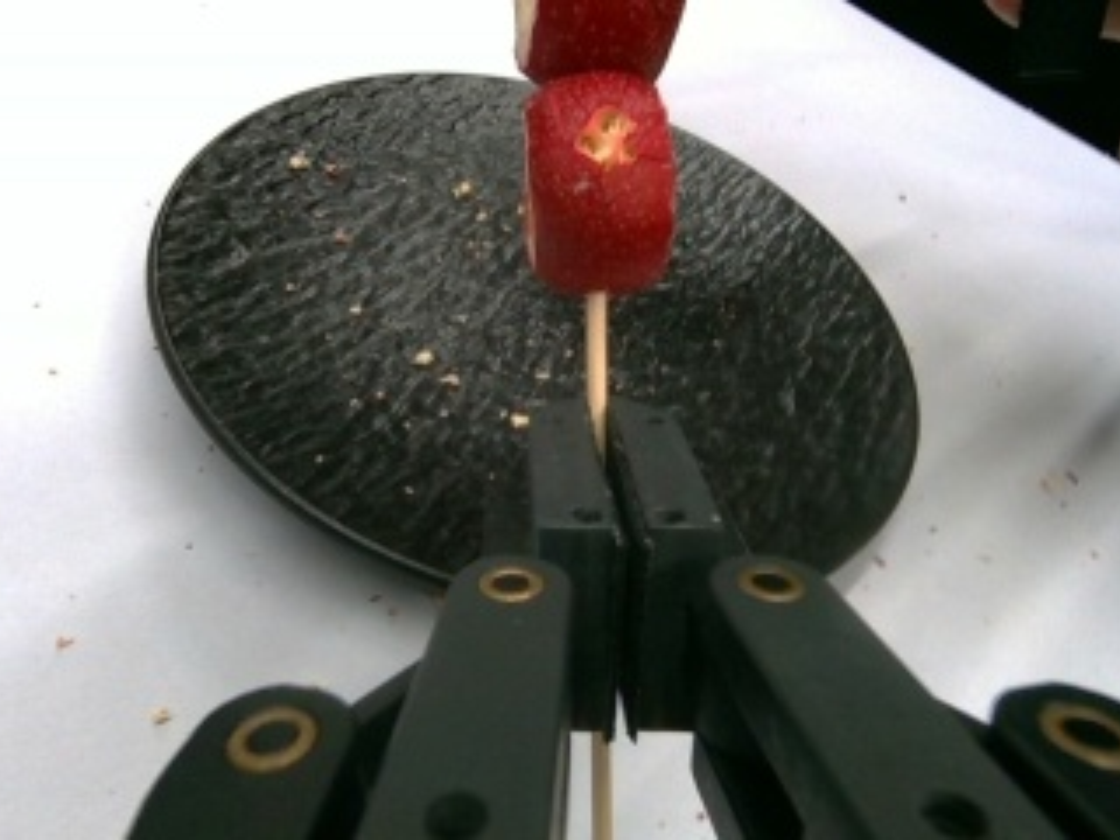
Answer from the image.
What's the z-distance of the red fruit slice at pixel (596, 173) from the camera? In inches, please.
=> About 3.5 inches.
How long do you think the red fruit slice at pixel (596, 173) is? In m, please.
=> About 0.026 metres.
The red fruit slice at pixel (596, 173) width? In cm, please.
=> About 1.8 centimetres.
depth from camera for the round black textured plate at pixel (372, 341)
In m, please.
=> About 0.192 metres.
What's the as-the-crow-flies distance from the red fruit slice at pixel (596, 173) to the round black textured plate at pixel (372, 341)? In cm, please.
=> About 11.4 centimetres.
